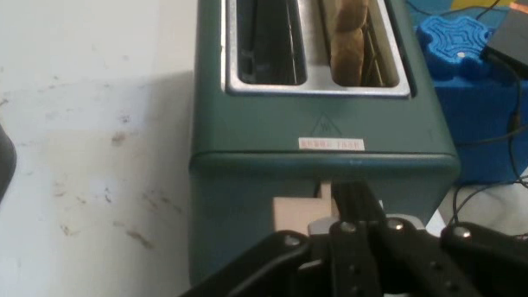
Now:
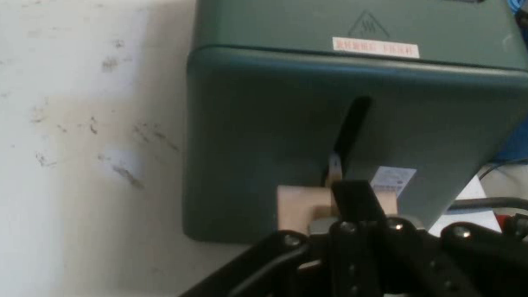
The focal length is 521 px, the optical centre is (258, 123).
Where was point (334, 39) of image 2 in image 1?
[300, 139]
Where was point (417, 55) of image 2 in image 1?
[363, 148]
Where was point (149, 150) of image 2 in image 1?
[157, 214]
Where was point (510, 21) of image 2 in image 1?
[436, 111]
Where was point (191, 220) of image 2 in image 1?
[197, 277]
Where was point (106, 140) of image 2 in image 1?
[120, 208]
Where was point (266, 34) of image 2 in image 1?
[248, 139]
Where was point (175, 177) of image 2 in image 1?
[181, 237]
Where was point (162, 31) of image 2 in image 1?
[162, 104]
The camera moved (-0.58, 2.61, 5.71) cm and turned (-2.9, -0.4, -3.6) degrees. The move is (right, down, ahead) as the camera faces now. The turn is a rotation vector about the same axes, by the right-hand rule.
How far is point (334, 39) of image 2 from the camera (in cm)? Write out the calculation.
In image 1: (300, 139)
Lens distortion: small
With the camera's turn undone = (300, 139) rotated by (2.9, 0.4, 3.6) degrees = (303, 115)
Disparity in y = 115 - 39 = 76 px
Pixels from centre = 115 - 123 = -8 px
Depth = (focal length · move down - pixels from centre · move ahead) / disparity = (521 · 2.61 - (-8) · 5.71) / 76 = (1359.81 - (-45.68)) / 76 = 1405.49 / 76 = 18.5 cm
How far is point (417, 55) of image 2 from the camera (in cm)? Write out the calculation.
In image 1: (363, 148)
Lens distortion: small
With the camera's turn undone = (363, 148) rotated by (2.9, 0.4, 3.6) degrees = (366, 128)
Disparity in y = 128 - 55 = 73 px
Pixels from centre = 128 - 123 = 5 px
Depth = (focal length · move down - pixels from centre · move ahead) / disparity = (521 · 2.61 - 5 · 5.71) / 73 = (1359.81 - 28.55) / 73 = 1331.26 / 73 = 18.2 cm
